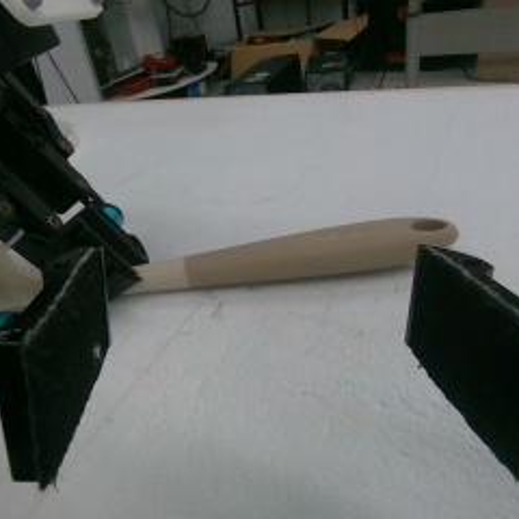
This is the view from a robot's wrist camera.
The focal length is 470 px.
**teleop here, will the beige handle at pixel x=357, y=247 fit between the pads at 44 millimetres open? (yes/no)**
yes

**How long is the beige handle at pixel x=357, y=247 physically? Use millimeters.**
Physically, the beige handle at pixel x=357, y=247 is about 138 millimetres in length.

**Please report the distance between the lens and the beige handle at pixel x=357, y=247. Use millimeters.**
In this image, the depth of the beige handle at pixel x=357, y=247 is roughly 198 millimetres.

